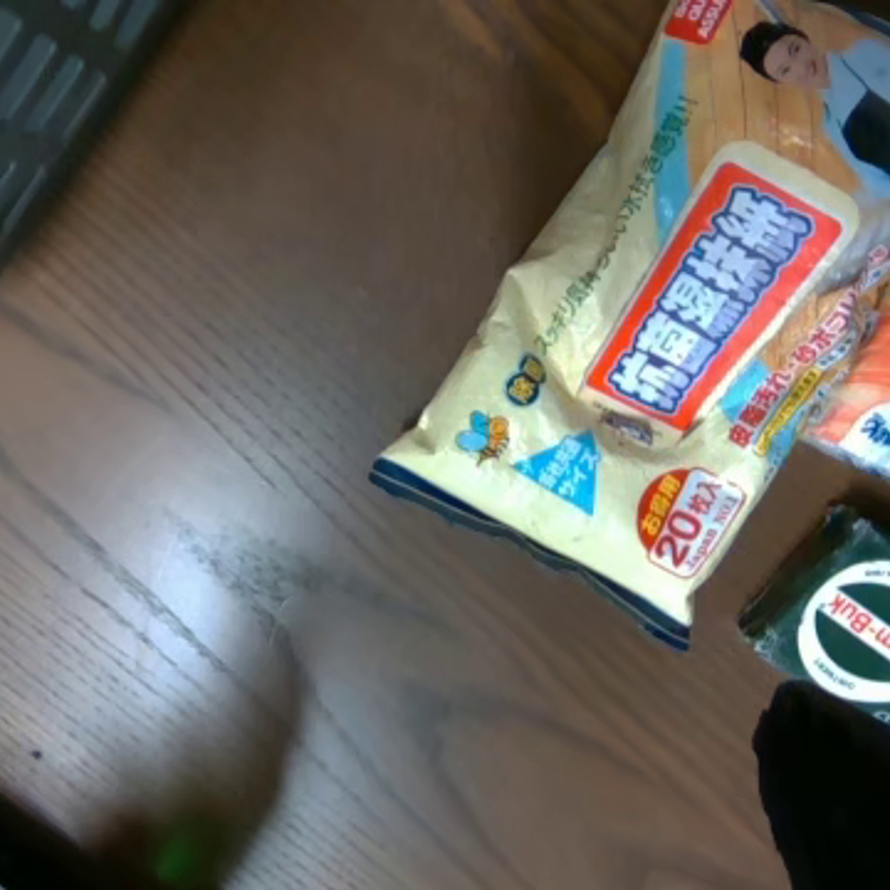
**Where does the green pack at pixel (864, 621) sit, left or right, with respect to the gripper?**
right

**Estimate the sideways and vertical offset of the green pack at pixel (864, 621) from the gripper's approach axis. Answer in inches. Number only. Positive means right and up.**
7.2, -4.4

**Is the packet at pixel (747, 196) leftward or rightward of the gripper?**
right

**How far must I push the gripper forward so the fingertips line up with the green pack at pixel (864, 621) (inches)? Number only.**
6.3

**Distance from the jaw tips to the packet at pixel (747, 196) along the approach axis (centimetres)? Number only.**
18.6

